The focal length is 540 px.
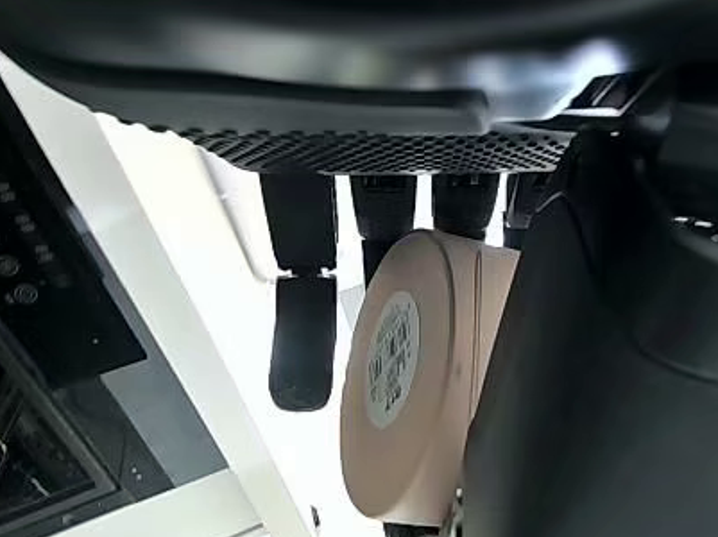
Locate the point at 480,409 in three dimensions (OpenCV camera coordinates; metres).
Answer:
(0.020, 0.024, 0.089)

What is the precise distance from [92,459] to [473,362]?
0.540 m

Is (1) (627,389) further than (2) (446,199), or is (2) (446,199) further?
(2) (446,199)

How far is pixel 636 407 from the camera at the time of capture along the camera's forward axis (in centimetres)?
6.4

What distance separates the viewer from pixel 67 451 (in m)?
0.547

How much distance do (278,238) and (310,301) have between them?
20 mm

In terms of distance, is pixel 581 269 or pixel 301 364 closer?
pixel 581 269

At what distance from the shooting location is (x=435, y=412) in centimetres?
11.7

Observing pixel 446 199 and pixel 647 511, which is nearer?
pixel 647 511

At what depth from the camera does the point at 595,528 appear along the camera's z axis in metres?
0.072

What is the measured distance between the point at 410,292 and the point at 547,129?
0.062 metres

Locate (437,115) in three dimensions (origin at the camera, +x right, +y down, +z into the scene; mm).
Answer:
(9, -18, 62)

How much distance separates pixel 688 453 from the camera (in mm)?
63

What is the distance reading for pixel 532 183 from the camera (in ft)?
0.441

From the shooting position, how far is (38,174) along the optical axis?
0.438 m

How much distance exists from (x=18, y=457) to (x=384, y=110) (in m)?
0.598

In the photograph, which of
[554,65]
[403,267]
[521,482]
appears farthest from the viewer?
[403,267]

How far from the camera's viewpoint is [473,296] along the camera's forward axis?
0.118 m

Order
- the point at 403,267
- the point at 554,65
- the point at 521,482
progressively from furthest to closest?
1. the point at 403,267
2. the point at 521,482
3. the point at 554,65

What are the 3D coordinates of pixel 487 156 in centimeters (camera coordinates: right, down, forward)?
(2.4, -2.1, 9.8)

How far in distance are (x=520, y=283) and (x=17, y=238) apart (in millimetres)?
475

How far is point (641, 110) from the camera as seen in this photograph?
5.8 centimetres

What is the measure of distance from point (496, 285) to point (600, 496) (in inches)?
2.20
